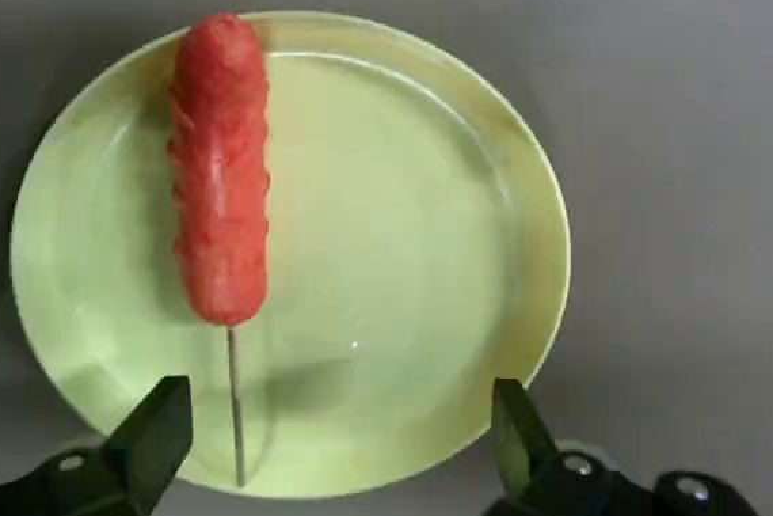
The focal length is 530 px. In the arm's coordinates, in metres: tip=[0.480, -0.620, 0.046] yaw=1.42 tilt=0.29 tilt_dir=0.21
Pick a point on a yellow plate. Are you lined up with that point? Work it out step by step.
Yellow plate: at (384, 292)
Spot straight below the gripper: (339, 307)
Error right in the image ≈ 0.017 m
Error up in the image ≈ 0.006 m
Image right, in the arm's axes = (cos(yaw), sin(yaw)) = (cos(1.42), sin(1.42)) = (0.150, 0.989)
Image up, in the arm's axes = (-sin(yaw), cos(yaw)) = (-0.989, 0.150)
Move = error right × image right + error up × image up = 0.017 × (0.150, 0.989) + 0.006 × (-0.989, 0.150) = (-0.003, 0.018) m
New position = tip + move = (0.480, -0.620) + (-0.003, 0.018) = (0.477, -0.602) m
Length of the move = √((-0.003)² + 0.018²) = 0.018 m
Lined up (within 0.02 m)? 0.018 < 0.02, so yes
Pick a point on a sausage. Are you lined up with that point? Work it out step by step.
Sausage: at (221, 169)
Spot straight below the gripper: (339, 307)
Error right in the image ≈ -0.029 m
Error up in the image ≈ 0.066 m
Image right, in the arm's axes = (cos(yaw), sin(yaw)) = (cos(1.42), sin(1.42)) = (0.150, 0.989)
Image up, in the arm's axes = (-sin(yaw), cos(yaw)) = (-0.989, 0.150)
Move = error right × image right + error up × image up = -0.029 × (0.150, 0.989) + 0.066 × (-0.989, 0.150) = (-0.070, -0.019) m
New position = tip + move = (0.480, -0.620) + (-0.070, -0.019) = (0.410, -0.639) m
Length of the move = √((-0.070)² + (-0.019)²) = 0.073 m
Lined up (within 0.02 m)? 0.073 ≥ 0.02, so no
